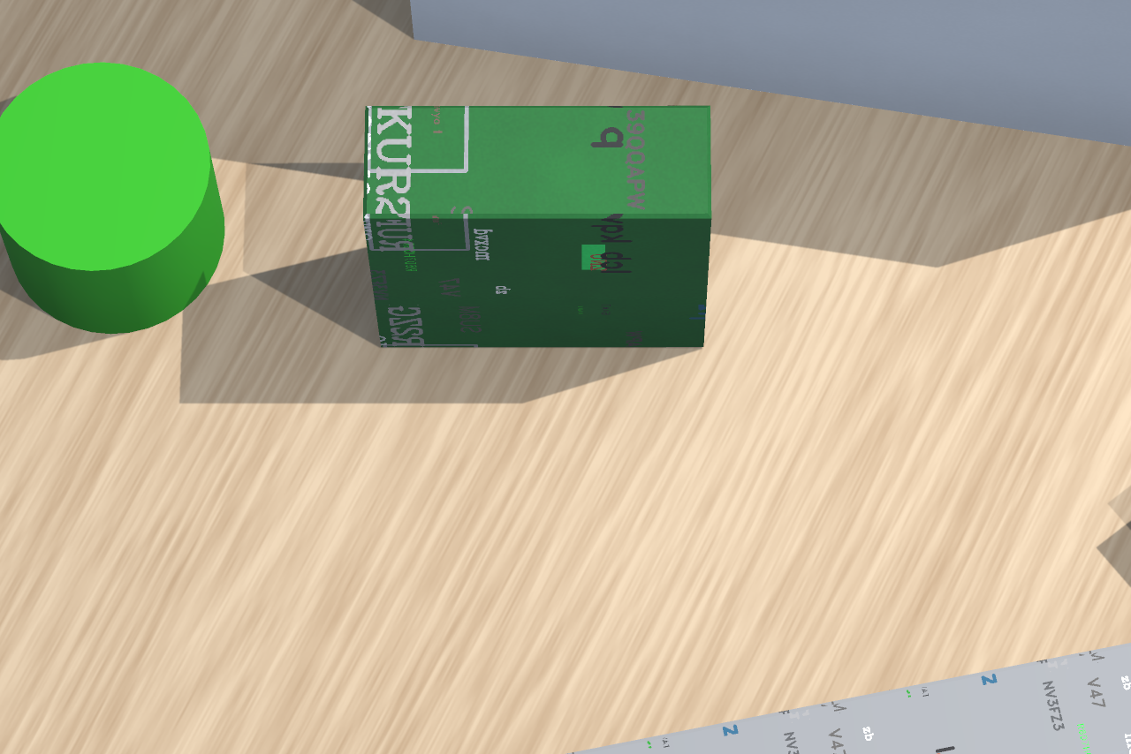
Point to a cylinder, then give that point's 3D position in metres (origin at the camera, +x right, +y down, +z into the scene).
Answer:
(108, 198), at (-0.100, -0.039, 0.950)

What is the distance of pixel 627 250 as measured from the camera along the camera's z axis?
92.2 cm

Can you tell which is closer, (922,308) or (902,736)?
(902,736)

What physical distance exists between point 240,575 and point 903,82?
0.613 feet

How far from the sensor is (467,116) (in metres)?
0.91

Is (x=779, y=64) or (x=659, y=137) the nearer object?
(x=659, y=137)

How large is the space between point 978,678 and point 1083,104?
140mm

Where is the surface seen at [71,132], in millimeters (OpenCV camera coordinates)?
(-109, -54, 955)

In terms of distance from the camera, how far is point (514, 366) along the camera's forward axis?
0.98 metres

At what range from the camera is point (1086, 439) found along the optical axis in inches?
38.19

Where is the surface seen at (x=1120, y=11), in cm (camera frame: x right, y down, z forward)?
(11.9, -7.9, 92.9)

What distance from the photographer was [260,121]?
998 mm

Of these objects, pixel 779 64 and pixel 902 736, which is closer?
pixel 902 736

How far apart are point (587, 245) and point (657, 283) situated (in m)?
0.03

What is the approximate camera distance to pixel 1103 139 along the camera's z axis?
0.99 m

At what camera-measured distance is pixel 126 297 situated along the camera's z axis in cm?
96.1

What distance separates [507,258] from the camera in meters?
0.93

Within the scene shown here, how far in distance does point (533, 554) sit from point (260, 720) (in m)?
0.07
